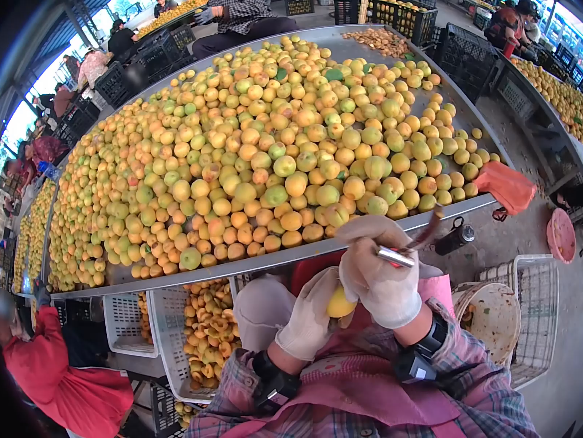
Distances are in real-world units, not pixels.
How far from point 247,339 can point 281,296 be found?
12.1 centimetres

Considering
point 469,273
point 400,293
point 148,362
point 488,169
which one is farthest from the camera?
point 148,362

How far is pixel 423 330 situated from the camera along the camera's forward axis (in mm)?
196

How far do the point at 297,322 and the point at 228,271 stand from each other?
0.763 feet

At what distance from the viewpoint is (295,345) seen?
0.825 feet

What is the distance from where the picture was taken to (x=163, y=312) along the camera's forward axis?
663 mm

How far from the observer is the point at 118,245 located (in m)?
0.531

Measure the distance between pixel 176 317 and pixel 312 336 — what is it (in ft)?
2.345

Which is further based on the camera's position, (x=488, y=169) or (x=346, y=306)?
(x=488, y=169)

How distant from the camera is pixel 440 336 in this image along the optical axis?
192 millimetres

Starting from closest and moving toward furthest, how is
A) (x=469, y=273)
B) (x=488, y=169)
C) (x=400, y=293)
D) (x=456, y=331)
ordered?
1. (x=400, y=293)
2. (x=456, y=331)
3. (x=488, y=169)
4. (x=469, y=273)

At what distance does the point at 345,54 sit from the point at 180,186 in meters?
0.829

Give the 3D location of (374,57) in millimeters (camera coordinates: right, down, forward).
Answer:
(330, -688, 716)

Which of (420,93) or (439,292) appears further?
(420,93)

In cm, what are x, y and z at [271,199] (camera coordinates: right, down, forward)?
(-4.2, -4.1, 46.6)

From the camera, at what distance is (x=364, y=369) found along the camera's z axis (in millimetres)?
277

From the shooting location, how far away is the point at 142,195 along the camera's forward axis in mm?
549

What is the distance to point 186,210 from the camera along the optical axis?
0.549 meters

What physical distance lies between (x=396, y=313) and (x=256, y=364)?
0.205 metres

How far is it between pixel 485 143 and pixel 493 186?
0.714 ft

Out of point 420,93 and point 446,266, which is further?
point 446,266

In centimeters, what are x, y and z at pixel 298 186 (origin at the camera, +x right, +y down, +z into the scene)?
(1.5, -6.8, 46.3)

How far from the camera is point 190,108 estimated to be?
587mm
